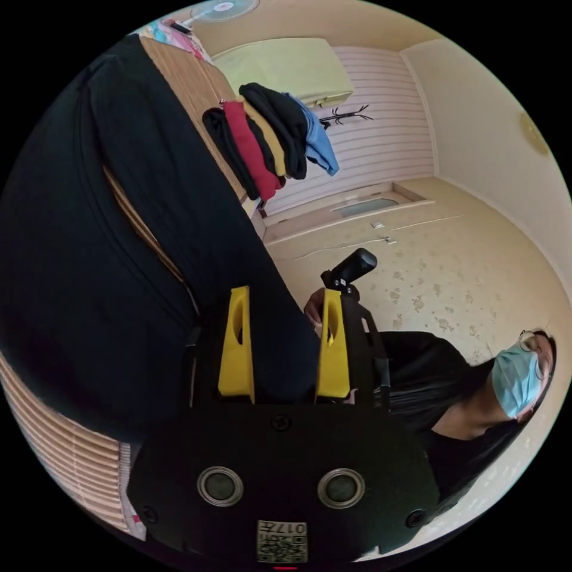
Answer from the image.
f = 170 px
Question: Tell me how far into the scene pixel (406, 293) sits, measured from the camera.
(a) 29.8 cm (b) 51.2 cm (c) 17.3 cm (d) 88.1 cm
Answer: d

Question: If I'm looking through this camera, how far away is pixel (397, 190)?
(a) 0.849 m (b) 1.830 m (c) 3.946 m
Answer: b

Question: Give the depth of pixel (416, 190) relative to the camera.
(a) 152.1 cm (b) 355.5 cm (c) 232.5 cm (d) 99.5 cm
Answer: a

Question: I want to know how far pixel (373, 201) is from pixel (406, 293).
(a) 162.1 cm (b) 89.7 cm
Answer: a

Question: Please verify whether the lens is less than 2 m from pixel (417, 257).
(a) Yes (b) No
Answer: a

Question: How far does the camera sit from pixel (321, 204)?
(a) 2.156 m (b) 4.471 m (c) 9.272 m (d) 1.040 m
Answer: a

